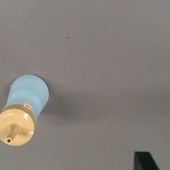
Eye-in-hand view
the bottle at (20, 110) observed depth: 42.1 cm.
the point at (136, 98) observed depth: 59.1 cm.
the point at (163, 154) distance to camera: 62.3 cm.
